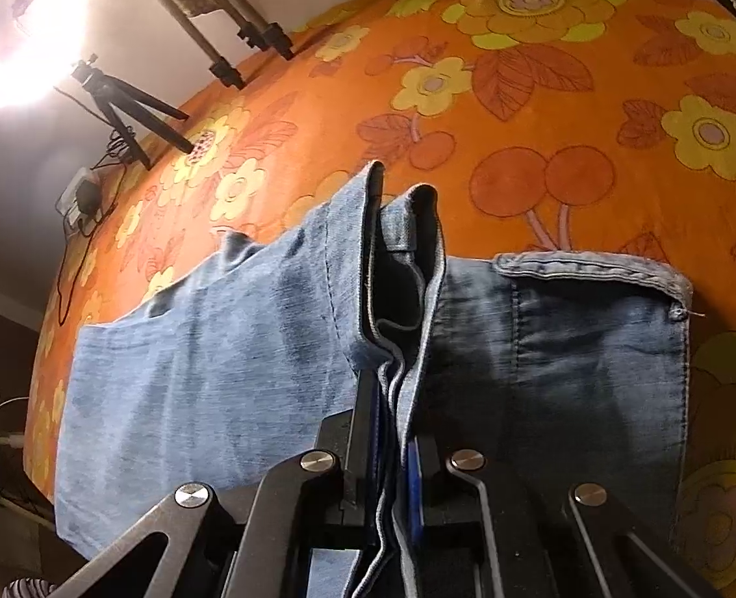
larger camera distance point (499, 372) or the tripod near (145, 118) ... the tripod near (145, 118)
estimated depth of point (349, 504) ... 7cm
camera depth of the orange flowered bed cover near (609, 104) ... 20cm
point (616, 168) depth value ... 18cm
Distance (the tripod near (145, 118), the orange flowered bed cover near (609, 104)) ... 51cm
